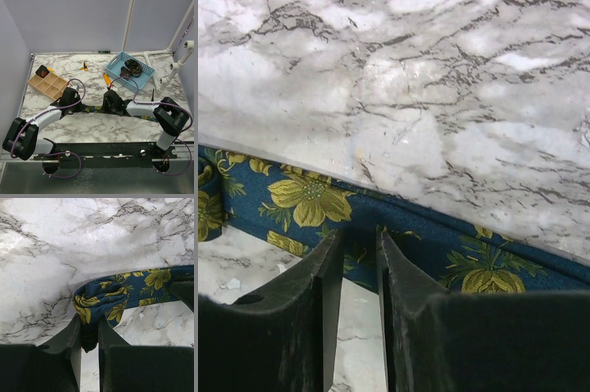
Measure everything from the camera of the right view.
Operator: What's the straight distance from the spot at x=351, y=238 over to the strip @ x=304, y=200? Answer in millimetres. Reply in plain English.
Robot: Close to 30 mm.
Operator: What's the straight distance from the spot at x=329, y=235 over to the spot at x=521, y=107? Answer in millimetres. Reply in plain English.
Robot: Close to 94 mm.
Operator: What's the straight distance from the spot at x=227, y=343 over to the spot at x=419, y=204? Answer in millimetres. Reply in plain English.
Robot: Close to 111 mm.
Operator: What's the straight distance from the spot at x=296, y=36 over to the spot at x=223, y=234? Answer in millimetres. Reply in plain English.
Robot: Close to 121 mm.
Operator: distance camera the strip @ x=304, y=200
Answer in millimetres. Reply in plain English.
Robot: Estimated at 155 mm.
